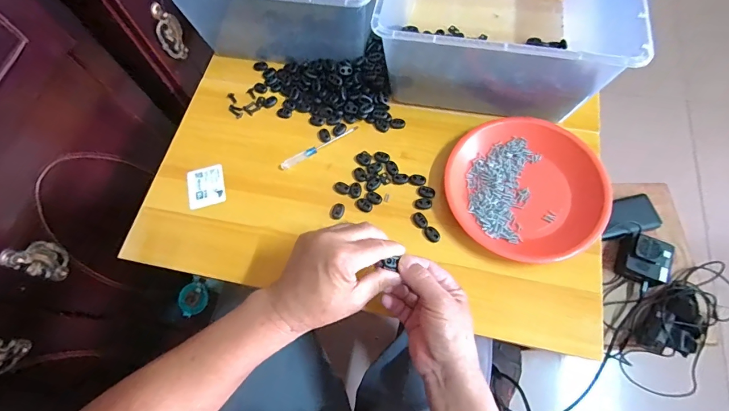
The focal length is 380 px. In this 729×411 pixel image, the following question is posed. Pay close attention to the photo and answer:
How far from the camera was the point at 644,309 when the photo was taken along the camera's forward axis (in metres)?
0.653

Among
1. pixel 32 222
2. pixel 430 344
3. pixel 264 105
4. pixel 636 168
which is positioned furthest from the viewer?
pixel 636 168

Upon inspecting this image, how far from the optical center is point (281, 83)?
577 millimetres

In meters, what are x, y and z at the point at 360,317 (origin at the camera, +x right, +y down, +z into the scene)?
(-0.009, 0.273, 0.918)

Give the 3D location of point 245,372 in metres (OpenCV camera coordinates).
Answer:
(-0.110, 0.154, 0.347)

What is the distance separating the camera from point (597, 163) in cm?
46.2

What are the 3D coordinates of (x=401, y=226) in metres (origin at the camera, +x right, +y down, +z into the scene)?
(0.048, 0.027, 0.482)

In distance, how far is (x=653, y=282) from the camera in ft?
2.220

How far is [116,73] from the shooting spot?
1.783 feet

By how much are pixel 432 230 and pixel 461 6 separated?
1.309ft

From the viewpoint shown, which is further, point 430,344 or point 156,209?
point 156,209

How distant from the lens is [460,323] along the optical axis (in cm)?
34.6

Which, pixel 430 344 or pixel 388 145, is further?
pixel 388 145

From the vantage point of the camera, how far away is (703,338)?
0.642m

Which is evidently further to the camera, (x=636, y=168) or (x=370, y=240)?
(x=636, y=168)

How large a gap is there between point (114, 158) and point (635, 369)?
3.390ft

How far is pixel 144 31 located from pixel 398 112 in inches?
14.29

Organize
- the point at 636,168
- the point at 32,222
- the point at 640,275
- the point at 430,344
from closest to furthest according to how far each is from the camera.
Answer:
the point at 430,344 < the point at 32,222 < the point at 640,275 < the point at 636,168

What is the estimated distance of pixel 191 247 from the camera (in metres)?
0.480

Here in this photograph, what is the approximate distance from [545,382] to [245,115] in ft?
2.632

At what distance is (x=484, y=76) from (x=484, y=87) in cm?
1.6

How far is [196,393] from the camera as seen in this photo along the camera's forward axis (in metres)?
0.328

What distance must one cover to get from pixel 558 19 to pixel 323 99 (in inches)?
15.78
